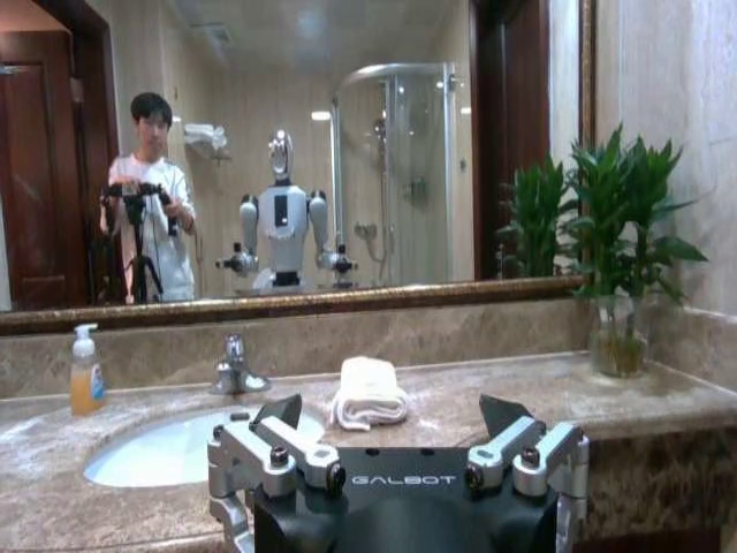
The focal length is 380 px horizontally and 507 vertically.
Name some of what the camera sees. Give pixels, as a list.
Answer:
- towel (369, 393)
- faucet (236, 365)

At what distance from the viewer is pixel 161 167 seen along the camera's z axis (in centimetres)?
200.1

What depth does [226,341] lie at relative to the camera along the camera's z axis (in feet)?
2.84

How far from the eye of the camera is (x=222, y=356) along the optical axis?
0.88 metres

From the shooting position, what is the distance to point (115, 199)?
1.84m

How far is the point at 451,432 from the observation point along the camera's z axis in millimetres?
617

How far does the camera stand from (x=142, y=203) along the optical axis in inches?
73.81
